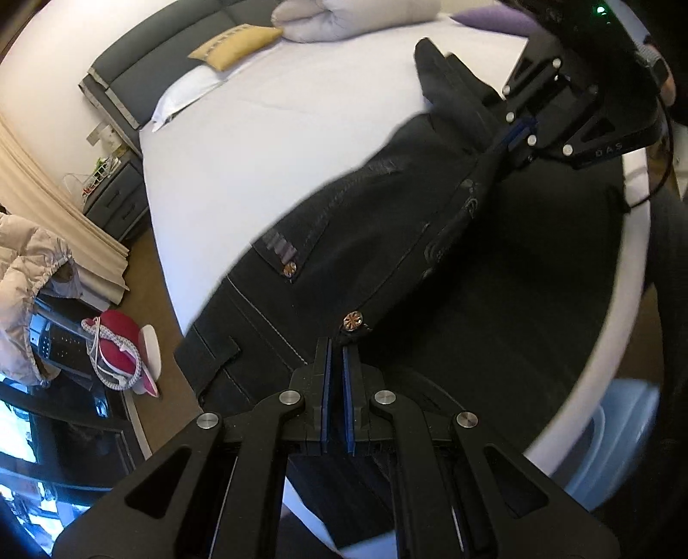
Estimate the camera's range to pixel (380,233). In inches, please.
5.5
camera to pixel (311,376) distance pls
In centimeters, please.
8.4
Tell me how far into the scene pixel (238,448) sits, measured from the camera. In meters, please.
0.059
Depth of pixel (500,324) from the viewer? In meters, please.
0.126
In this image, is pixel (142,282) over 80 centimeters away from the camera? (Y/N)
Y.
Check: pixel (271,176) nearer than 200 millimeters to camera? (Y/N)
N.
